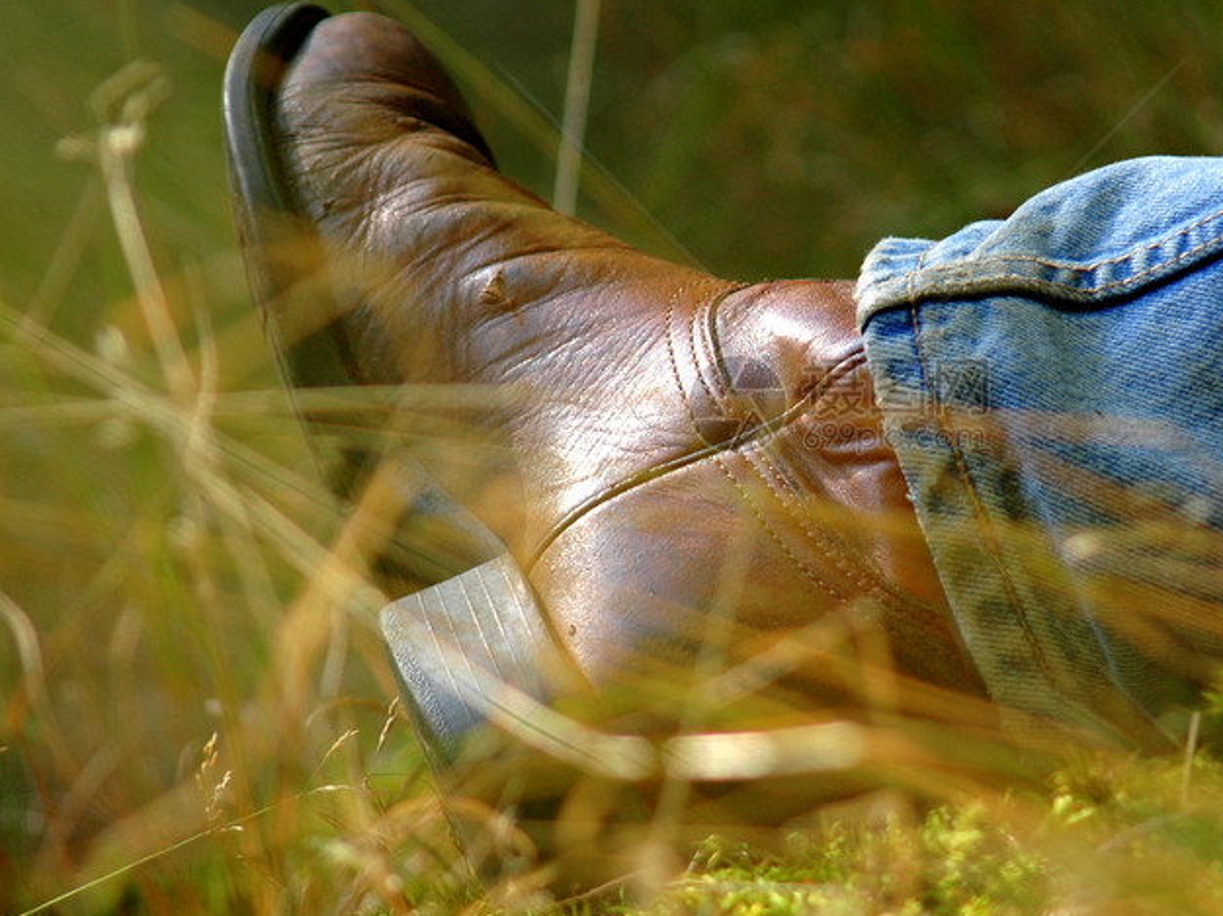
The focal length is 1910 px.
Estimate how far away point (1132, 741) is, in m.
0.60
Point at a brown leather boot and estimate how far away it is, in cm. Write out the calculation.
Position in the image: (592, 387)
Endpoints: (247, 94), (973, 698)
Span in pixels = √((973 − 247)² + (698 − 94)²) = 944 px
Actual span ≈ 34.0 cm
Distance = focal length × actual span ÷ span in pixels = 1910 × 34.0 ÷ 944 = 68.8 cm
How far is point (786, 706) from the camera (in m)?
0.61
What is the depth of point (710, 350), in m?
0.67
